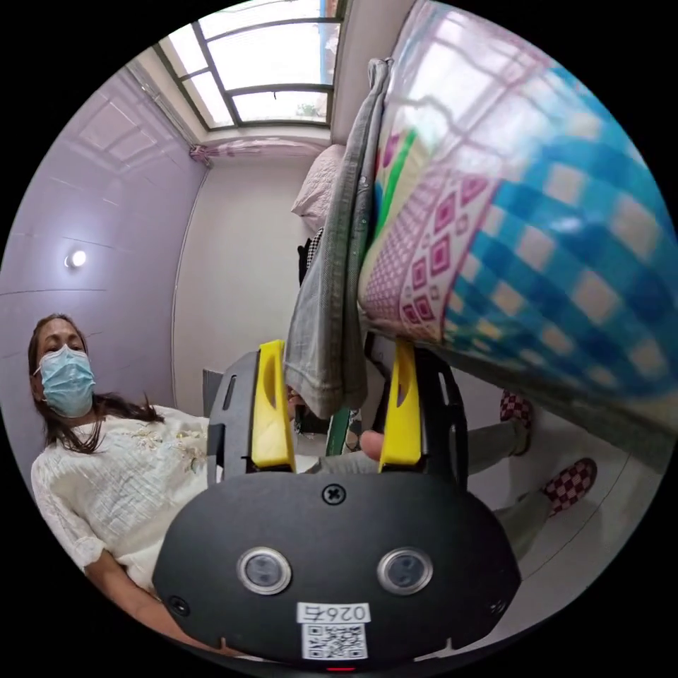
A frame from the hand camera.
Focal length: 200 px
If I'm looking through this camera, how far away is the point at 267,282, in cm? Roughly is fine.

approximately 210 centimeters

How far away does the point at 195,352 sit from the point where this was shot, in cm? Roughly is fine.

approximately 222 centimeters

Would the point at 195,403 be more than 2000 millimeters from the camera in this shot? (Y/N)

Y

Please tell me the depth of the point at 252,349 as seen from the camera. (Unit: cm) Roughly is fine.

approximately 231 centimeters

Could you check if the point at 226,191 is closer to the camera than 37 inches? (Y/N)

N

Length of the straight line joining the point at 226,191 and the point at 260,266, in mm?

approximately 1060 millimeters

